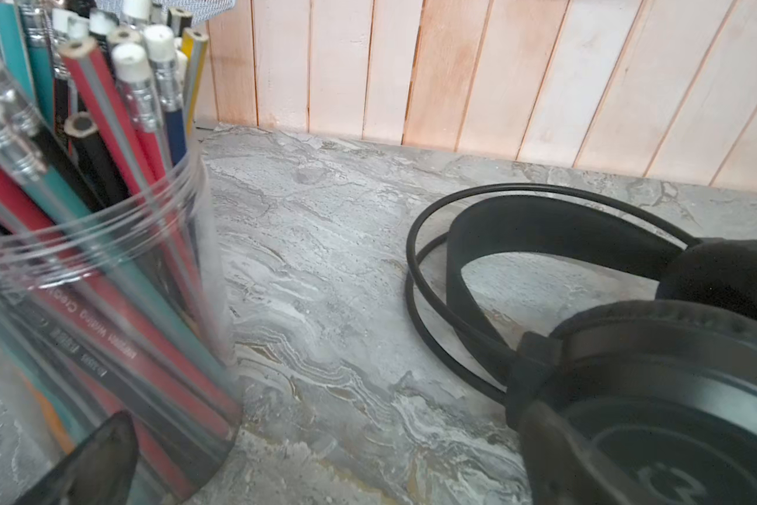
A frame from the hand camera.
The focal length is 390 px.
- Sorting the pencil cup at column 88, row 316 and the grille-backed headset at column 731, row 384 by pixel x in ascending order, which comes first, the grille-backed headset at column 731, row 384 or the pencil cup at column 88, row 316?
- the pencil cup
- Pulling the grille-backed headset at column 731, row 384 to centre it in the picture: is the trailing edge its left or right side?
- right
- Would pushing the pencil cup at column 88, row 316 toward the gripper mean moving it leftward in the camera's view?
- no
